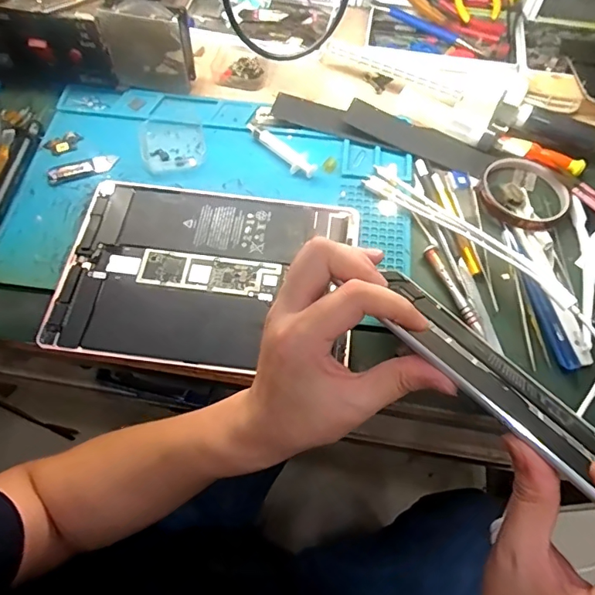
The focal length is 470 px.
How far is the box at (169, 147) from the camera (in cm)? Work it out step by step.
Edges: (140, 147), (206, 147)
Real size ≈ 6.7 cm
Apparent size = 206 − 140 = 66 px
Depth = focal length × real size / apparent size = 470 × 6.7 / 66 = 47.7 cm
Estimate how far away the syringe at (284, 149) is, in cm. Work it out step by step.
Edges: (248, 123), (312, 176)
Real size ≈ 8.4 cm
Apparent size = √((312 − 248)² + (176 − 123)²) = 83 px
Depth = focal length × real size / apparent size = 470 × 8.4 / 83 = 47.6 cm
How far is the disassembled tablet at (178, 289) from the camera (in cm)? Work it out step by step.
Edges: (86, 212), (357, 243)
Real size ≈ 24.0 cm
Apparent size = √((357 − 86)² + (243 − 212)²) = 273 px
Depth = focal length × real size / apparent size = 470 × 24.0 / 273 = 41.3 cm
